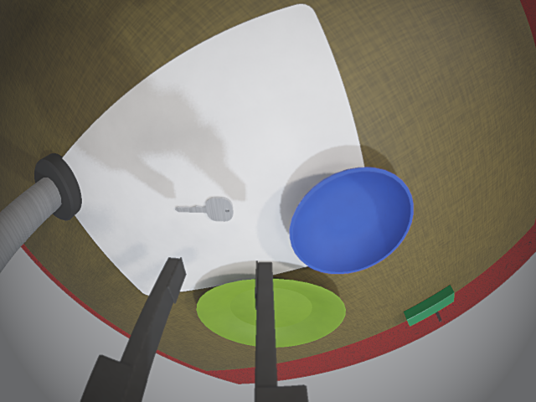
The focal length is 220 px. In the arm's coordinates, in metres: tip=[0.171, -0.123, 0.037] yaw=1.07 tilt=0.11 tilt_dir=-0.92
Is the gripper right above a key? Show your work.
Key: pixel (213, 208)
Where the gripper would land: (235, 207)
Error right in the image ~ -0.021 m
Error up in the image ~ 0.001 m
Image right, in the arm's axes = (cos(yaw), sin(yaw)) = (cos(1.07), sin(1.07)) = (0.480, 0.877)
Image up, in the arm's axes = (-sin(yaw), cos(yaw)) = (-0.877, 0.480)
Move = error right * image right + error up * image up = -0.021 * (0.480, 0.877) + 0.001 * (-0.877, 0.480) = (-0.011, -0.018) m
New position = tip + move = (0.171, -0.123) + (-0.011, -0.018) = (0.160, -0.141) m
Length of the move = sqrt((-0.011)**2 + (-0.018)**2) = 0.021 m
Lined up (within 0.02 m)? 0.021 >= 0.02, so no
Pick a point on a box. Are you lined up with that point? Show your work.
Box: pixel (430, 306)
Where the gripper would land: (235, 207)
Error right in the image ~ 0.325 m
Error up in the image ~ -0.195 m
Image right, in the arm's axes = (cos(yaw), sin(yaw)) = (cos(1.07), sin(1.07)) = (0.480, 0.877)
Image up, in the arm's axes = (-sin(yaw), cos(yaw)) = (-0.877, 0.480)
Move = error right * image right + error up * image up = 0.325 * (0.480, 0.877) + (-0.195) * (-0.877, 0.480) = (0.327, 0.191) m
New position = tip + move = (0.171, -0.123) + (0.327, 0.191) = (0.498, 0.068) m
Length of the move = sqrt(0.327**2 + 0.191**2) = 0.379 m
Lined up (within 0.02 m)? 0.379 >= 0.02, so no
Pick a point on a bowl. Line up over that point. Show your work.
Bowl: pixel (351, 220)
Where the gripper would land: (235, 207)
Error right in the image ~ 0.111 m
Error up in the image ~ -0.009 m
Image right, in the arm's axes = (cos(yaw), sin(yaw)) = (cos(1.07), sin(1.07)) = (0.480, 0.877)
Image up, in the arm's axes = (-sin(yaw), cos(yaw)) = (-0.877, 0.480)
Move = error right * image right + error up * image up = 0.111 * (0.480, 0.877) + (-0.009) * (-0.877, 0.480) = (0.061, 0.093) m
New position = tip + move = (0.171, -0.123) + (0.061, 0.093) = (0.232, -0.030) m
Length of the move = sqrt(0.061**2 + 0.093**2) = 0.111 m
Lined up to begin with (within 0.02 m)? 0.111 >= 0.02, so no
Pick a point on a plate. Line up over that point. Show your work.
Plate: pixel (293, 311)
Where the gripper would land: (235, 207)
Error right in the image ~ 0.070 m
Error up in the image ~ -0.177 m
Image right, in the arm's axes = (cos(yaw), sin(yaw)) = (cos(1.07), sin(1.07)) = (0.480, 0.877)
Image up, in the arm's axes = (-sin(yaw), cos(yaw)) = (-0.877, 0.480)
Move = error right * image right + error up * image up = 0.070 * (0.480, 0.877) + (-0.177) * (-0.877, 0.480) = (0.189, -0.024) m
New position = tip + move = (0.171, -0.123) + (0.189, -0.024) = (0.360, -0.147) m
Length of the move = sqrt(0.189**2 + (-0.024)**2) = 0.191 m
Lined up to begin with (within 0.02 m)? 0.191 >= 0.02, so no
